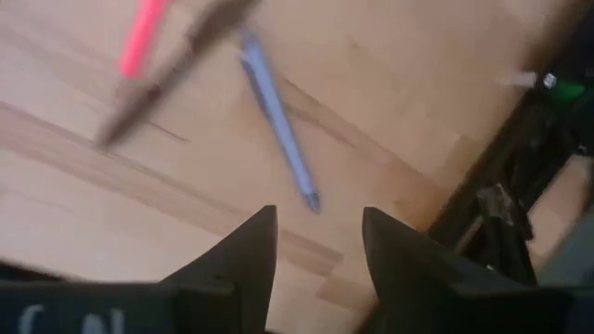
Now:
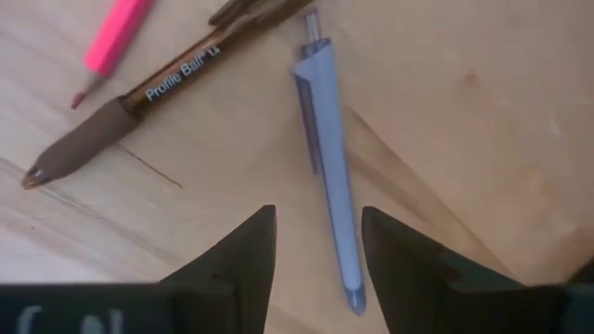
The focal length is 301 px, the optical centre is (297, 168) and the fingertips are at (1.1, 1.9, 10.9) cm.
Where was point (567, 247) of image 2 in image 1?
[458, 150]
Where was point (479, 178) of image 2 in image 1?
[380, 110]
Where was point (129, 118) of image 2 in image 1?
[148, 102]
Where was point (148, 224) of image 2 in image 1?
[170, 167]
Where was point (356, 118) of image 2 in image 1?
[285, 81]
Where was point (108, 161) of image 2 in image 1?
[142, 132]
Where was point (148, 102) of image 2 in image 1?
[159, 90]
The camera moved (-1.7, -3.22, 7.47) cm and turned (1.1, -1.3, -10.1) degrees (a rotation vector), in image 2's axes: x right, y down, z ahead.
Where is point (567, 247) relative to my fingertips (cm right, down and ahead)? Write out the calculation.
Match in image 1: (458, 150)
Lens distortion: small
Corrected for the turn = (458, 150) rotated by (-1.1, 1.3, 10.1) degrees = (467, 185)
Parallax in x = 467 − 567 = -100 px
Pixels from centre = 467 − 297 = 170 px
Depth = (focal length × move right − pixels from centre × move ahead) ÷ parallax = (301 × (-1.7) − 170 × 7.47) ÷ (-100) = (-511.7 − 1269.9) ÷ (-100) = -1781.6 ÷ (-100) = 17.8 cm
Right of the camera ≈ 16.2 cm
Down from the camera ≈ 4.7 cm
Offset = (right, down, depth) − fingertips = (16.2, 4.7, 17.8) − (1.1, 1.9, 10.9) = (15.1, 2.8, 6.9) cm
If I closed now, would that point be between the fingertips? no
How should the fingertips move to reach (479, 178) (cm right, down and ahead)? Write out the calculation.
Match in image 1: (380, 110)
Lens distortion: small
Corrected for the turn = (380, 110) rotated by (-1.1, 1.3, 10.1) degrees = (396, 132)
Parallax in x = 396 − 479 = -83 px
Pixels from centre = 396 − 297 = 99 px
Depth = (focal length × move right − pixels from centre × move ahead) ÷ parallax = (301 × (-1.7) − 99 × 7.47) ÷ (-83) = (-511.7 − 739.53) ÷ (-83) = -1251.23 ÷ (-83) = 15.1 cm
Right of the camera = (x − centre x) × depth ÷ focal length = (479 − 297) × 15.1 ÷ 301 = 9.1 cm
Down from the camera = (y − centre y) × depth ÷ focal length = (178 − 168) × 15.1 ÷ 301 = 0.5 cm
Offset = (right, down, depth) − fingertips = (9.1, 0.5, 15.1) − (1.1, 1.9, 10.9) = (8.0, -1.4, 4.2) cm
If I closed now, would that point be between the fingertips? no
